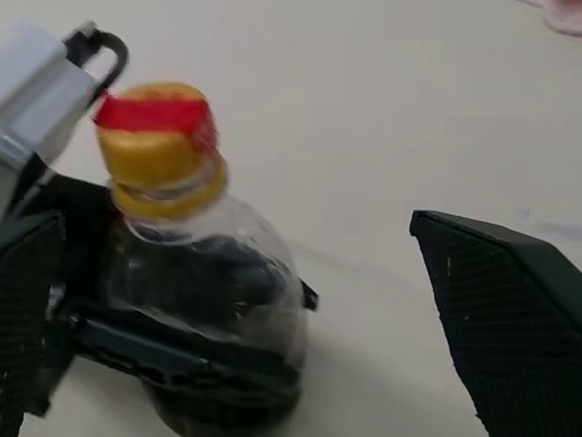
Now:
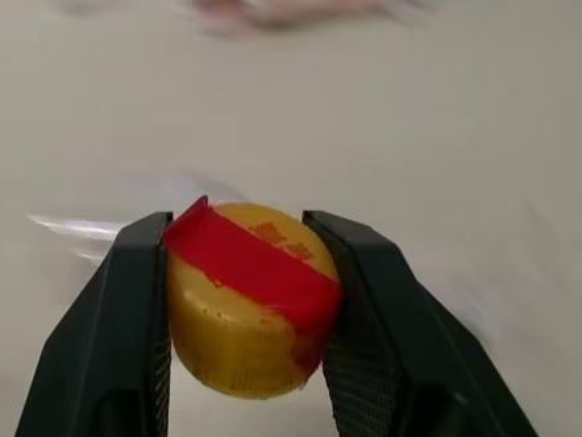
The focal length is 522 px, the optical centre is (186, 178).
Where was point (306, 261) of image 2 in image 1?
on the gripper
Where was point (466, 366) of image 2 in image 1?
on the gripper
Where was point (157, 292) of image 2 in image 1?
on the gripper
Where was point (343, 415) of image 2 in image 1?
on the gripper
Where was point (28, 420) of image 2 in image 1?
on the gripper
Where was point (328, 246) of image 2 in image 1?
on the gripper
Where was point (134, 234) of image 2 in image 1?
on the gripper
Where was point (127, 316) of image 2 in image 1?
on the gripper
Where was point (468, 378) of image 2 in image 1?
on the gripper
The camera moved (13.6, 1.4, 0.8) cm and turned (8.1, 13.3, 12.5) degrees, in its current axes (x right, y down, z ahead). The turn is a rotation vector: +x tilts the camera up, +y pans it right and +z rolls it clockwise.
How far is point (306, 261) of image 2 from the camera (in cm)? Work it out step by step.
In image 1: it moves with the camera, so can't triangulate
Estimated depth ≈ 7.7 cm
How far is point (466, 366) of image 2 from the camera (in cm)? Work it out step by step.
In image 1: it moves with the camera, so can't triangulate
Estimated depth ≈ 6.1 cm
